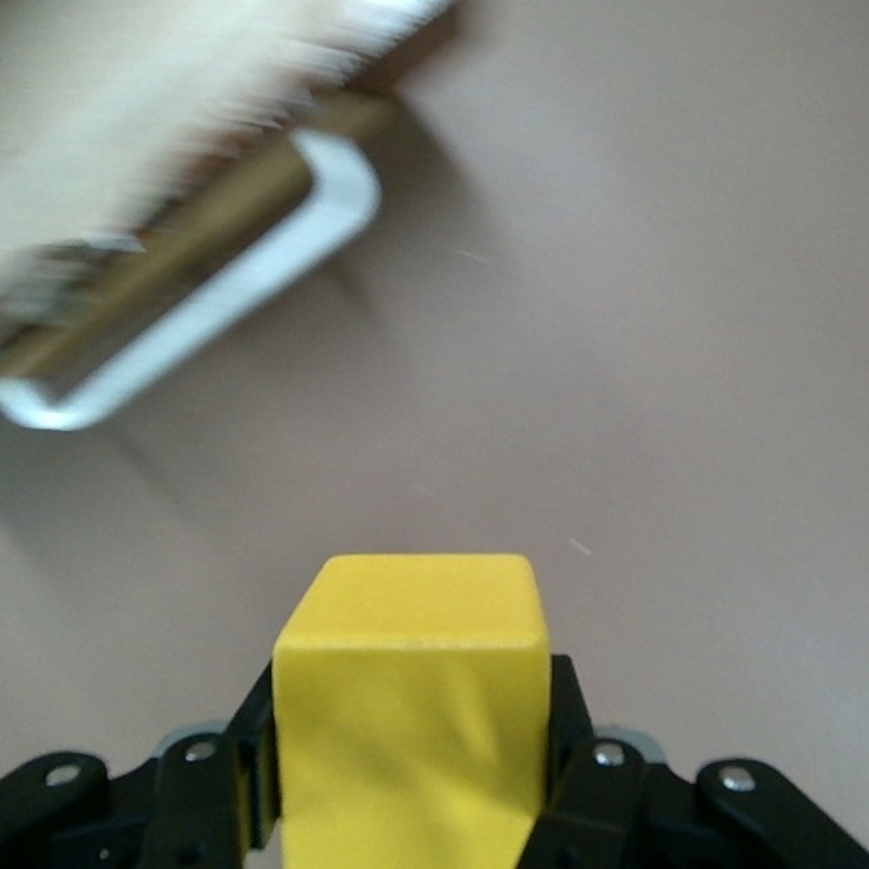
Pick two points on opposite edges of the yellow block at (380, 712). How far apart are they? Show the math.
Real size ~ 5.3 cm
Endpoints: (276, 712), (547, 712)
Size in the image = 547 - 276 = 271 px
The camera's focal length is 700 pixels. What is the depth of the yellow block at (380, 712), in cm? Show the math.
Distance = focal length * real size / size in the image = 700 * 5.3 / 271 = 13.7 cm
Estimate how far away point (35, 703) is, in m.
0.443
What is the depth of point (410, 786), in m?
0.136
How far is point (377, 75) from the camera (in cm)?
27.9
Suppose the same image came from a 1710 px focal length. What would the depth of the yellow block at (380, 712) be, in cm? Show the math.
Distance = focal length * real size / size in the image = 1710 * 5.3 / 271 = 33.4 cm
